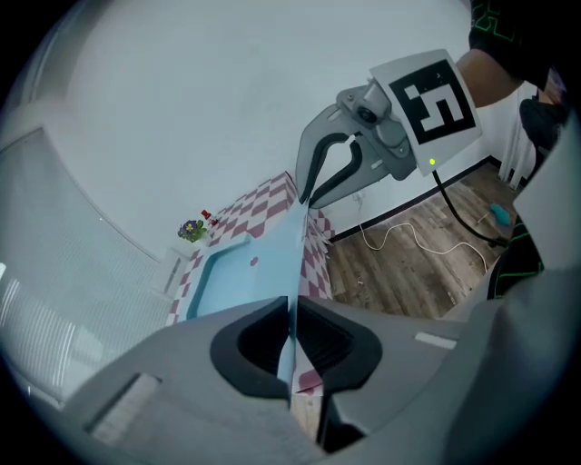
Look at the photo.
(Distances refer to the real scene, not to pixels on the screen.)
Query: What distance is there between the spot at pixel 388,266 and the spot at pixel 379,183? Reply in plain English.
Result: The Euclidean distance from the spot at pixel 388,266 to the spot at pixel 379,183 measures 574mm.
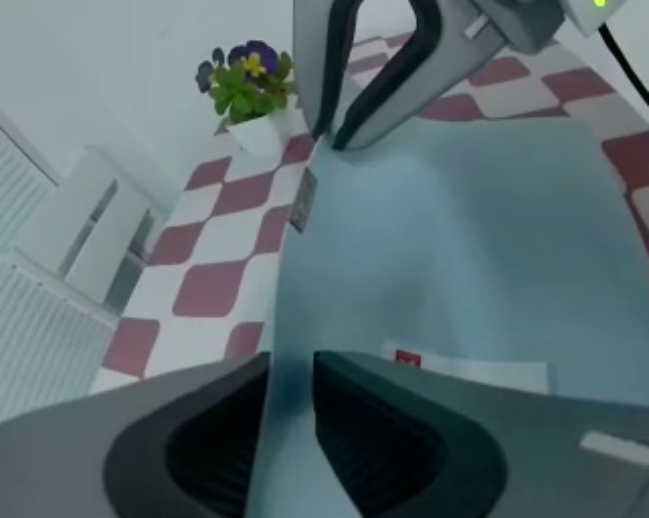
Query: What distance is there between the spot at pixel 237,102 and the spot at pixel 61,221? Reply in plain English.
Result: The Euclidean distance from the spot at pixel 237,102 to the spot at pixel 61,221 measures 544mm.
